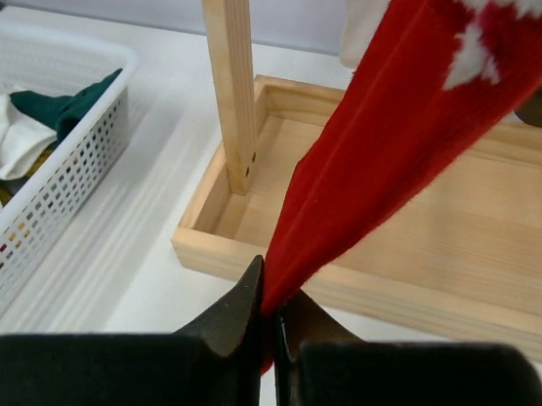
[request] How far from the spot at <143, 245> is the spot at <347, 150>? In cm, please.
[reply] About 33.6 cm, straight-line.
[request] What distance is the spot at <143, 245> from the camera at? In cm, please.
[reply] Around 38.0 cm.
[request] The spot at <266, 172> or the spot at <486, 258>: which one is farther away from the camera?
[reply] Farther: the spot at <266, 172>
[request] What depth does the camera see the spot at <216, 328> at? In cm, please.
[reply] 8.1 cm, roughly.
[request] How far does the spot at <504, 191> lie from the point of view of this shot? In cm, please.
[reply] Close to 40.4 cm.
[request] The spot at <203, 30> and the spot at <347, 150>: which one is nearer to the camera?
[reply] The spot at <347, 150>.
